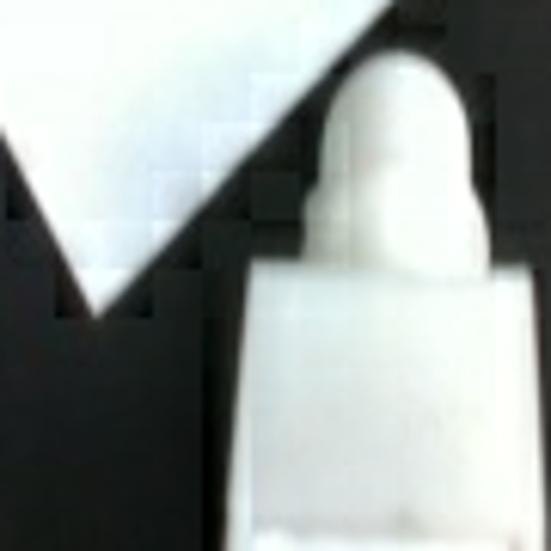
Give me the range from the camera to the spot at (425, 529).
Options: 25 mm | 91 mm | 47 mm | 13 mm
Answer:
91 mm
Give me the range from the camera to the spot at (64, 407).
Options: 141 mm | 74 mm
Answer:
141 mm
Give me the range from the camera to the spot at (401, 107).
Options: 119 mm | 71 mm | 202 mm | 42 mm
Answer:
119 mm
